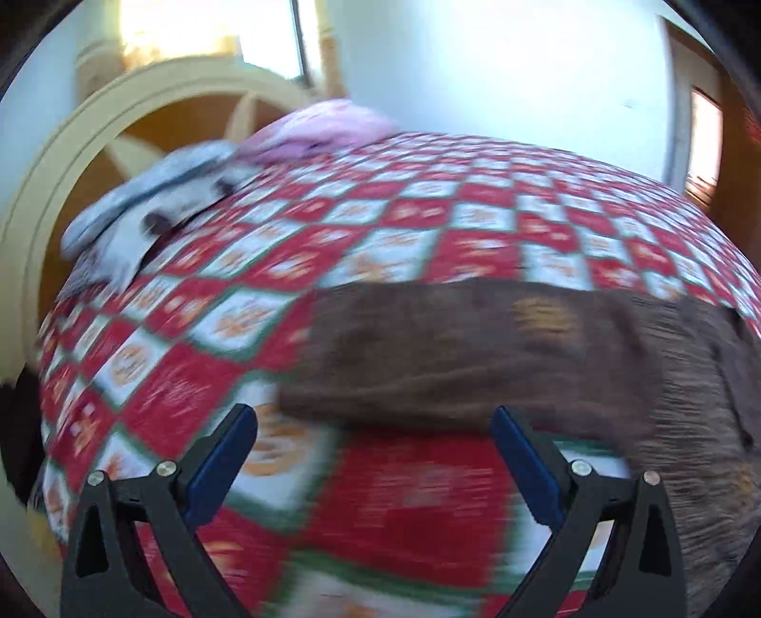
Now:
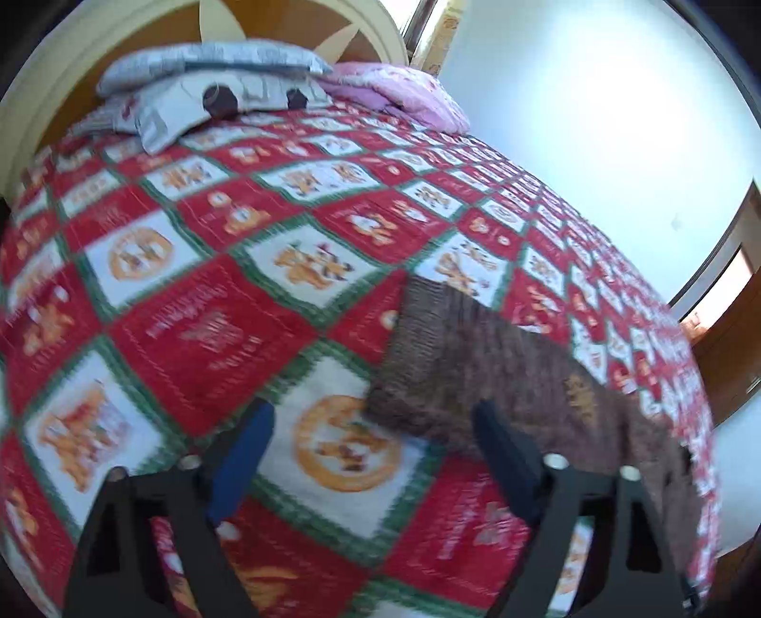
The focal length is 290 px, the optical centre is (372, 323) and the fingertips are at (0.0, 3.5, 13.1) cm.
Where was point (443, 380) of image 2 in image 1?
[346, 363]
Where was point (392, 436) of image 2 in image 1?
[305, 424]
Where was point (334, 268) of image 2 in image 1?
[257, 315]
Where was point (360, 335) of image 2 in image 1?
[274, 356]
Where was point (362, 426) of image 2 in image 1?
[278, 422]
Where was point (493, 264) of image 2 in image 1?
[419, 239]
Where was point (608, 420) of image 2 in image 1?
[598, 325]
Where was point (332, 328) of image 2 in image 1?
[253, 360]
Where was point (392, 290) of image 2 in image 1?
[301, 310]
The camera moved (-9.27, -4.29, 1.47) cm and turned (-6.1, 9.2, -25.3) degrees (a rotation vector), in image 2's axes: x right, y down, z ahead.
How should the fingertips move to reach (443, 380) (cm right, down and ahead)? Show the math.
Match in image 1: (346, 363)
Lens distortion: small
Without the rotation = (346, 363) rotated by (6.1, -9.2, 25.3) degrees = (291, 308)
Disparity in x = 291 - 443 = -152 px
Pixels from centre = 291 - 372 = -81 px
Depth = (focal length × move right - pixels from centre × move ahead) / disparity = (290 × (-9.27) - (-81) × 1.47) / (-152) = (-2688.3 - (-119.07)) / (-152) = -2569.23 / (-152) = 16.9 cm
Right of the camera ≈ 4.3 cm
Down from the camera ≈ 3.4 cm
Offset = (right, down, depth) - fingertips = (4.3, 3.4, 16.9) - (0.0, 3.5, 13.1) = (4.3, -0.1, 3.8) cm
Between the fingers? no
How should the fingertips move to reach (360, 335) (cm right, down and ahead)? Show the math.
Match in image 1: (274, 356)
Lens distortion: small
Without the rotation = (274, 356) rotated by (6.1, -9.2, 25.3) degrees = (222, 268)
Disparity in x = 222 - 360 = -138 px
Pixels from centre = 222 - 372 = -150 px
Depth = (focal length × move right - pixels from centre × move ahead) / disparity = (290 × (-9.27) - (-150) × 1.47) / (-138) = (-2688.3 - (-220.5)) / (-138) = -2467.8 / (-138) = 17.9 cm
Right of the camera = (x - centre x) × depth / focal length = (360 - 372) × 17.9 / 290 = -0.7 cm
Down from the camera = (y - centre y) × depth / focal length = (335 - 323) × 17.9 / 290 = 0.7 cm
Offset = (right, down, depth) - fingertips = (-0.7, 0.7, 17.9) - (0.0, 3.5, 13.1) = (-0.7, -2.8, 4.8) cm
Between the fingers? no
